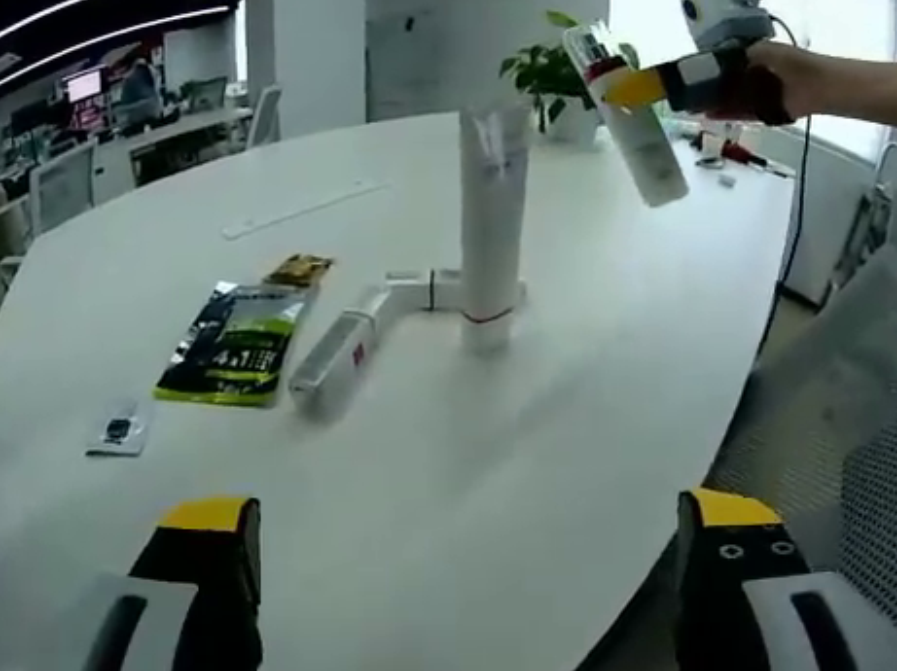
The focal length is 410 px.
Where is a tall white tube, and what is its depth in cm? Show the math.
Pixel: (491, 244)
Edge pixels: (462, 228), (522, 228)
Size in pixels = 522 − 462 = 60 px
Real size ≈ 4.0 cm
Distance from the camera = focal length × real size ÷ size in pixels = 410 × 4.0 ÷ 60 = 27.3 cm
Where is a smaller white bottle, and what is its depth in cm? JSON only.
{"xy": [425, 290], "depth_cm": 35.1}
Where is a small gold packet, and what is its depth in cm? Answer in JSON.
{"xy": [298, 269], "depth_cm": 41.1}
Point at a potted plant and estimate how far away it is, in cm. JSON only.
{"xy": [545, 74], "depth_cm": 91.9}
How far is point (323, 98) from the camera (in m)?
2.600
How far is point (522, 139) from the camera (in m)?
0.242
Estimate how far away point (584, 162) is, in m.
0.833
